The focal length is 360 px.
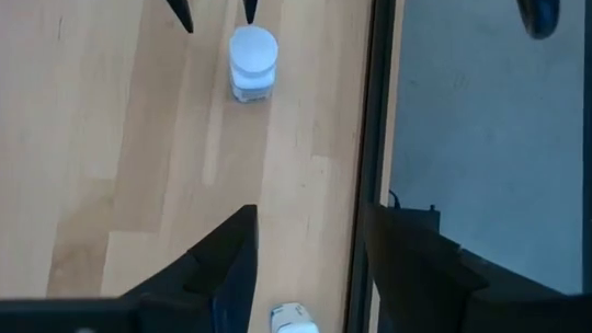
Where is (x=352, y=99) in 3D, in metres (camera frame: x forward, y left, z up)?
(0.386, -0.061, 0.073)

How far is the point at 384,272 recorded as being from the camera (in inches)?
3.67

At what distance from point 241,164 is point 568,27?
64.14 inches

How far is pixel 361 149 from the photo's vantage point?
0.38 meters

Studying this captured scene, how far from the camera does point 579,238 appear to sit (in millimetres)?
1367

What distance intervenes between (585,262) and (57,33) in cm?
174.8

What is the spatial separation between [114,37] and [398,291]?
0.37 metres

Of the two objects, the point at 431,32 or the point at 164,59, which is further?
the point at 431,32

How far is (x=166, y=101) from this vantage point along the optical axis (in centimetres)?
35.0

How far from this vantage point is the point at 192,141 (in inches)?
13.88

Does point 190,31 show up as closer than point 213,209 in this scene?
Yes

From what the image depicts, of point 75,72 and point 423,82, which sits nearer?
point 75,72

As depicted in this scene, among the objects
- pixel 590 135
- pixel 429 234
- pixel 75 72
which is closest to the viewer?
pixel 429 234

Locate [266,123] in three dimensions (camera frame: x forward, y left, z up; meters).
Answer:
(0.368, 0.031, 0.045)

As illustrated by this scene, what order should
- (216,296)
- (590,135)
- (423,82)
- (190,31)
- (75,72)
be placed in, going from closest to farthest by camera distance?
(216,296)
(190,31)
(75,72)
(423,82)
(590,135)

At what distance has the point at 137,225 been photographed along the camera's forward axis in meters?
0.34

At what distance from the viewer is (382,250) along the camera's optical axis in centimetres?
9.4

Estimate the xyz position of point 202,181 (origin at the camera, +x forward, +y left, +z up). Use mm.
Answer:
(352, 94, -15)

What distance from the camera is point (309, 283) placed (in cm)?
36.3

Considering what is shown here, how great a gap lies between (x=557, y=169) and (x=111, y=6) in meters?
1.56

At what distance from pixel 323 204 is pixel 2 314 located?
1.131ft

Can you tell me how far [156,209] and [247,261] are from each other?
0.933ft

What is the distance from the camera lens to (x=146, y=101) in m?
0.35
